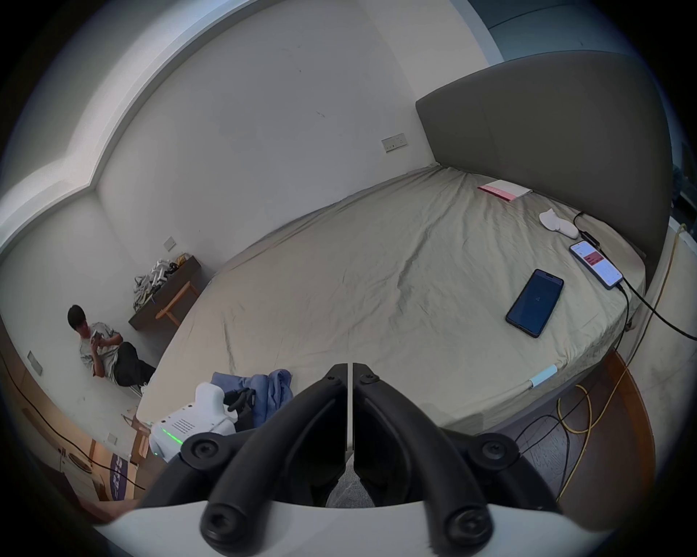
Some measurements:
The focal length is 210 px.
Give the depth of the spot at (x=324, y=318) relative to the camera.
The spot at (x=324, y=318) lies at roughly 51.9 cm from the camera.
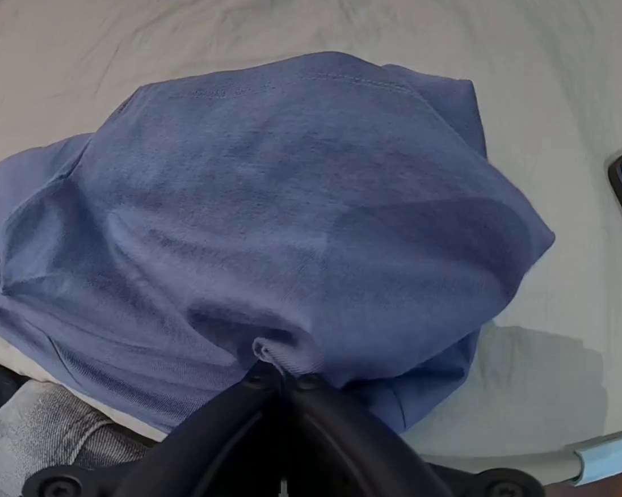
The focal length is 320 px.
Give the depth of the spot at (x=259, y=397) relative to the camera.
The spot at (x=259, y=397) lies at roughly 8.2 cm from the camera.
